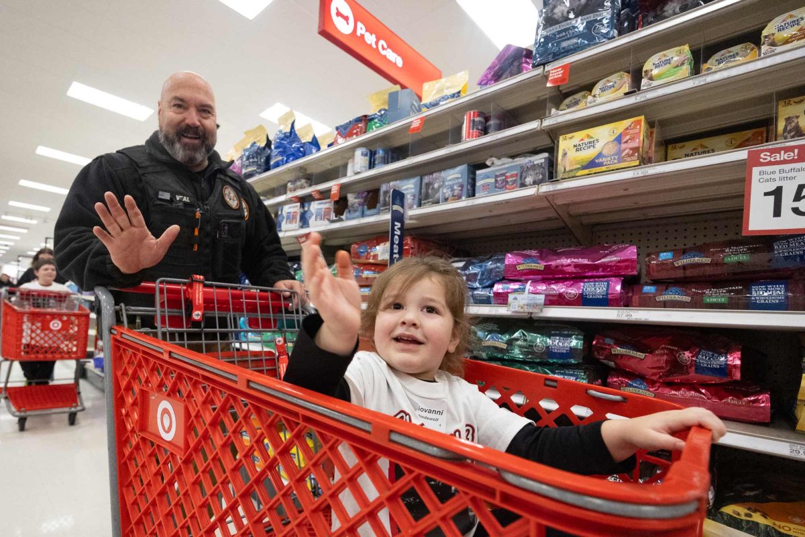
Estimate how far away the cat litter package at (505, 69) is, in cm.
208.4
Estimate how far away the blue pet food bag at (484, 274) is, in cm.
204.7
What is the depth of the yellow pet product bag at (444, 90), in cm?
232.0
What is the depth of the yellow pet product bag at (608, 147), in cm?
157.5
